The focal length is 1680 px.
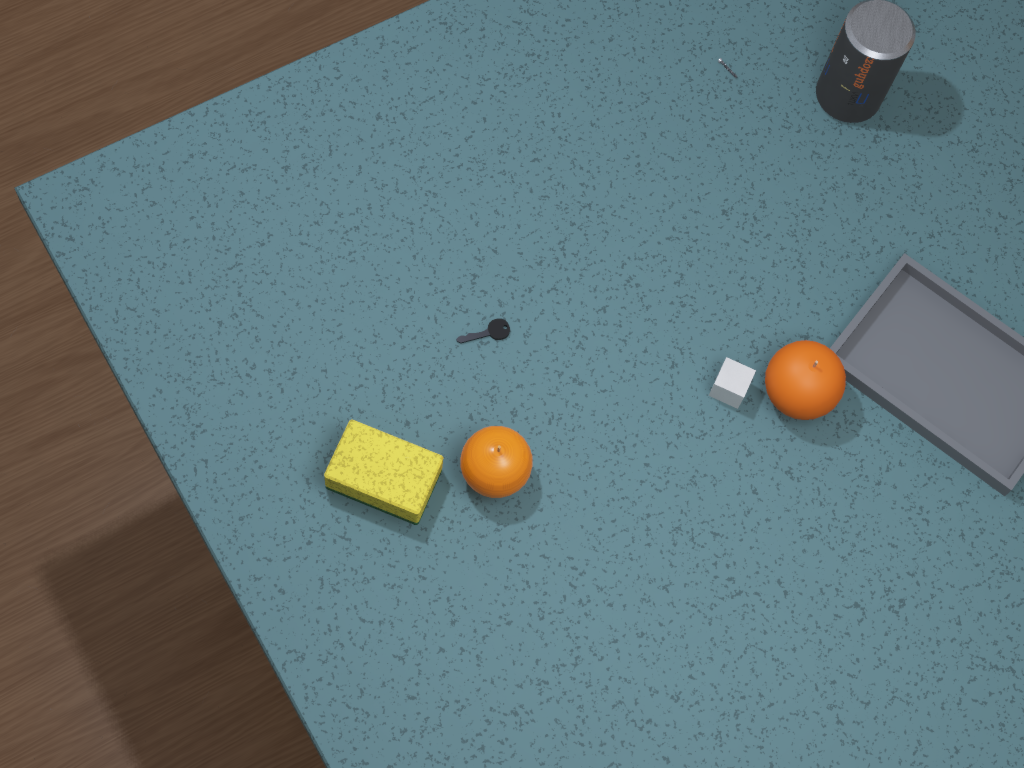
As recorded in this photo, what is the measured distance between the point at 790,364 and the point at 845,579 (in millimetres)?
195

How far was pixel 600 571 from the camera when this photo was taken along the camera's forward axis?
1.47 metres

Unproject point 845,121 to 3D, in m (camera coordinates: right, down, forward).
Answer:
(0.326, -0.257, 1.646)

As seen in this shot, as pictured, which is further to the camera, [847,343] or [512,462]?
[847,343]

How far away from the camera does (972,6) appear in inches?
67.47

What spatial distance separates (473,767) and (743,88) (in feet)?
2.34

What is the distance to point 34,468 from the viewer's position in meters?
2.33

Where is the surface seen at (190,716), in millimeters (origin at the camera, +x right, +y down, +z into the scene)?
(-425, 439, 2221)

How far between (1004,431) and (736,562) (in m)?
0.28

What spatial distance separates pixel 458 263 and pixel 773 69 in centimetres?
38.2

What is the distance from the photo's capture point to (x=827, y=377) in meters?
1.48

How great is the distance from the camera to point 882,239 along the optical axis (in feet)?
5.27

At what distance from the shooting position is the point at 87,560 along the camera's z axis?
2.29m

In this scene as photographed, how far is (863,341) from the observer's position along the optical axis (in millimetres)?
1563

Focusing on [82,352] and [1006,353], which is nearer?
[1006,353]

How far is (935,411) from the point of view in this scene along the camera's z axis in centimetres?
154.2

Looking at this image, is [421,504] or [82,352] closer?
[421,504]
